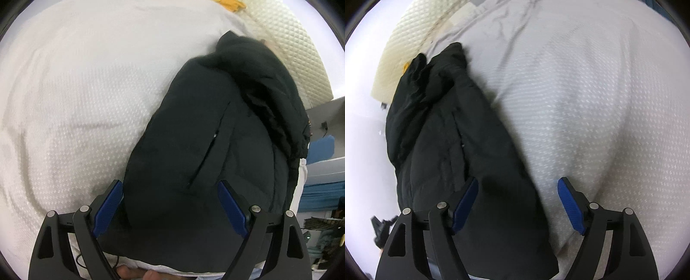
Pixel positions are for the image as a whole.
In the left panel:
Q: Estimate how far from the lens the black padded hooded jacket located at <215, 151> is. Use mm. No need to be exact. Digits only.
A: 158
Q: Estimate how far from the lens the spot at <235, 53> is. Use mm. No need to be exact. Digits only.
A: 178
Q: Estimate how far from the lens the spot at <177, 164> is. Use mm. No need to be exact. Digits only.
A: 136
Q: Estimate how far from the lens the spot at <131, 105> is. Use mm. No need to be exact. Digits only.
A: 171
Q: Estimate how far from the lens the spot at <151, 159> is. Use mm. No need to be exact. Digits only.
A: 132
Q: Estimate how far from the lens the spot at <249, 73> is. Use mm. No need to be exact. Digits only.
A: 186
